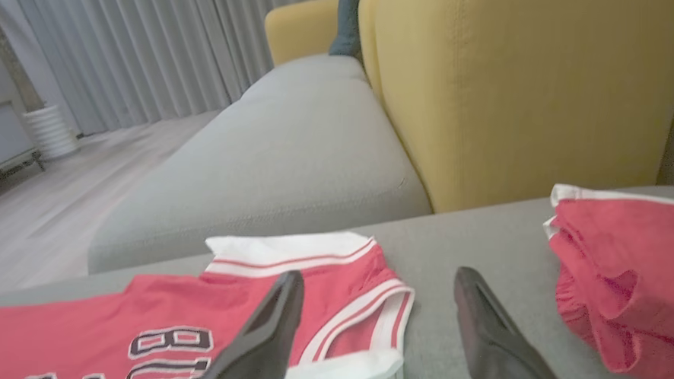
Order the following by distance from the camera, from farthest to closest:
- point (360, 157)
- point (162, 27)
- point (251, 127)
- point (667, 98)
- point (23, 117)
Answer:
1. point (162, 27)
2. point (23, 117)
3. point (251, 127)
4. point (360, 157)
5. point (667, 98)

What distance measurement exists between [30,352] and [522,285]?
1.283ft

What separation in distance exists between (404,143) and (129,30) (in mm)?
3549

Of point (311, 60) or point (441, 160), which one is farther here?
point (311, 60)

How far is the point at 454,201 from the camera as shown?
1.754ft

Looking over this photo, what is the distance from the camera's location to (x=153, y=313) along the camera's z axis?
305 mm

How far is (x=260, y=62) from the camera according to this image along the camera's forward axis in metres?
3.71

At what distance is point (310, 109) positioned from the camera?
1035 mm

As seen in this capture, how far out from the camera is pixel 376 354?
0.20m

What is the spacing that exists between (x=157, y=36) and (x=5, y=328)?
3782 millimetres

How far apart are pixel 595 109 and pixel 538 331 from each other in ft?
1.16

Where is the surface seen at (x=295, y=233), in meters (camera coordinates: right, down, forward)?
(-0.062, 0.067, 0.573)

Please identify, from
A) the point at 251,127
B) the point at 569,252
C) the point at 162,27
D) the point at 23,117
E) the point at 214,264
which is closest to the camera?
the point at 569,252

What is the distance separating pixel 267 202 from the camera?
0.59 meters

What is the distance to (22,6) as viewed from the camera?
3.48 meters

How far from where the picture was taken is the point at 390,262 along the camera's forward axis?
316 mm

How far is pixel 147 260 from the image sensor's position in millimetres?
584

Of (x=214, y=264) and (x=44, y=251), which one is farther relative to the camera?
(x=44, y=251)

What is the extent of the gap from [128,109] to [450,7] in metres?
4.03

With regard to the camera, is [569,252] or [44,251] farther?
[44,251]

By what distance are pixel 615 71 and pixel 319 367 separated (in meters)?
0.47

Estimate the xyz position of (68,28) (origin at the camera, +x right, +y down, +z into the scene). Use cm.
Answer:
(-228.1, -135.3, 358.7)

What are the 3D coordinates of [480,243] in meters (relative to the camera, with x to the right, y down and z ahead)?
(0.126, 0.046, 0.317)
